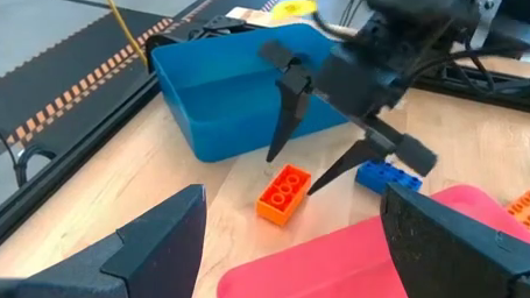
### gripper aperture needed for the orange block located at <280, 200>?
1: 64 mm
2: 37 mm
2

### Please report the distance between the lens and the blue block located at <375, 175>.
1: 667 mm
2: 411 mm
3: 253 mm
2

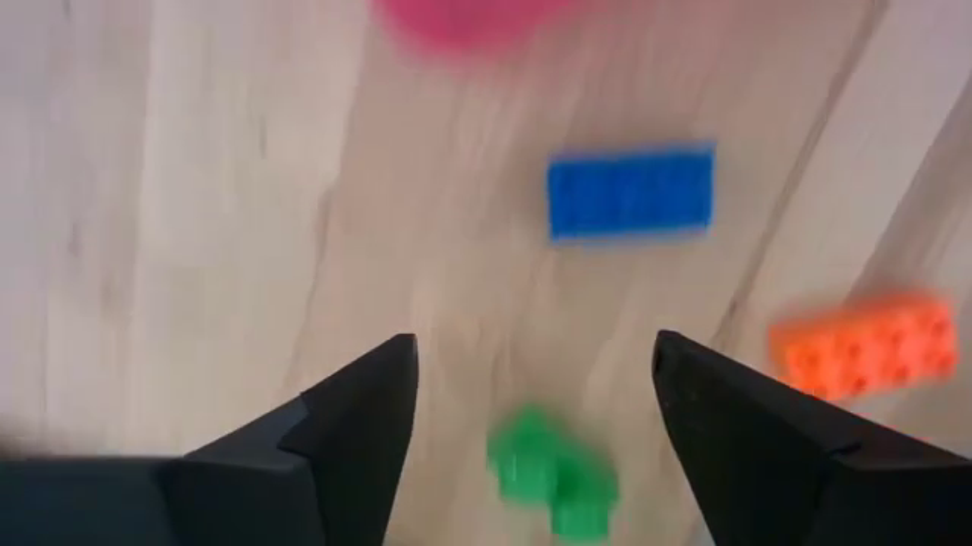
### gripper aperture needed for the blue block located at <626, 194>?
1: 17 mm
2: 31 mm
2

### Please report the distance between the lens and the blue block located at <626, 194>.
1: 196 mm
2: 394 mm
1

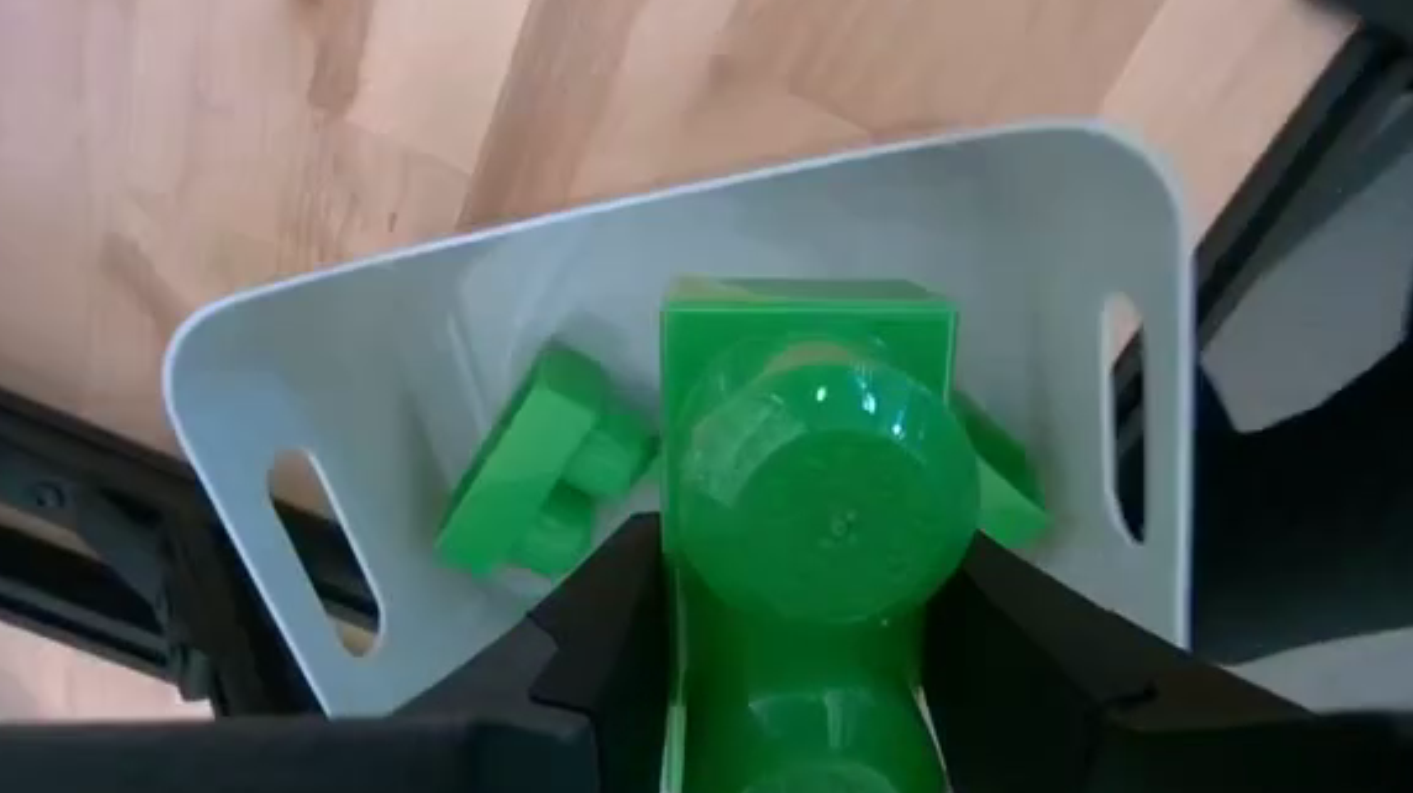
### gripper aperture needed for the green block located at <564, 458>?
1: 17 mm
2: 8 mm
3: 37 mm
3

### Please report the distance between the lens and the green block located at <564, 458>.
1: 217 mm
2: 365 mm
1

